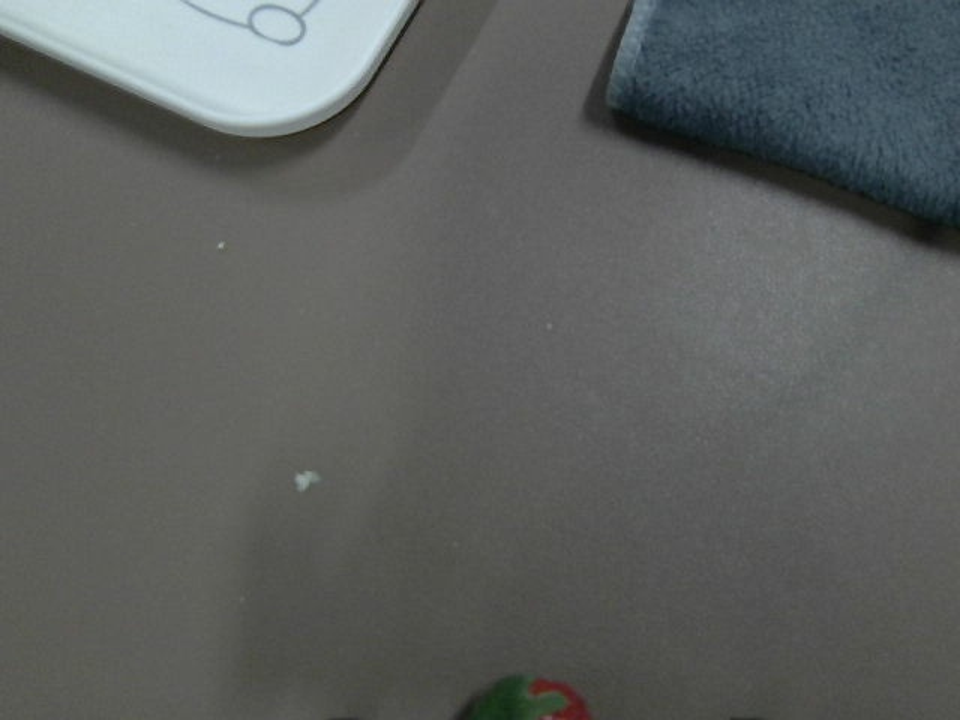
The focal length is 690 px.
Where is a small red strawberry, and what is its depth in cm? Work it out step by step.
Location: (525, 699)
Edge pixels: (480, 698), (579, 698)
Size in the image = 579 − 480 = 99 px
Physical size ≈ 2.3 cm
Depth = focal length × physical size / size in the image = 690 × 2.3 / 99 = 16.0 cm
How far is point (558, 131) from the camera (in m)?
0.20
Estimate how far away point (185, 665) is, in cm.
16.3
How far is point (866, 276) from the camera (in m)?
0.18
